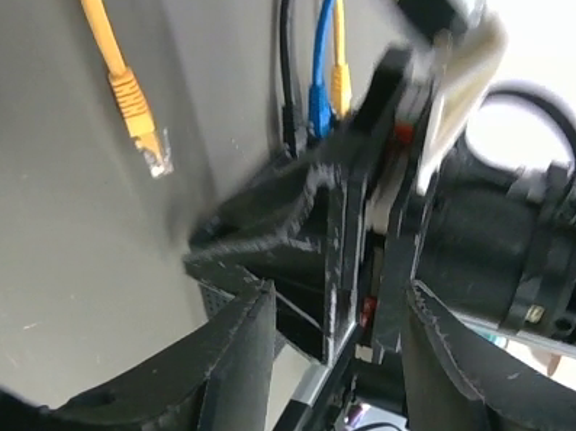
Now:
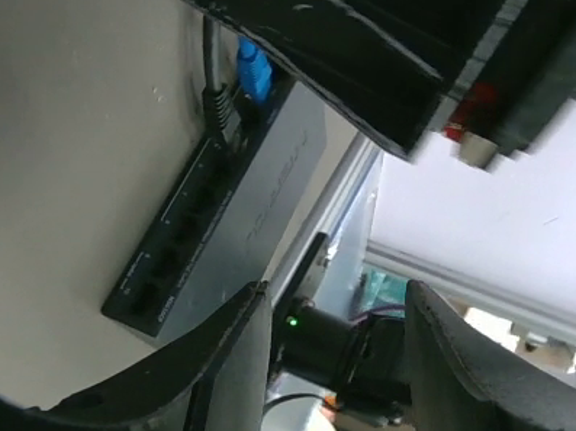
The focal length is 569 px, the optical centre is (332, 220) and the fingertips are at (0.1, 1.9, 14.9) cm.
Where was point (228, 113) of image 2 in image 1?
[296, 139]
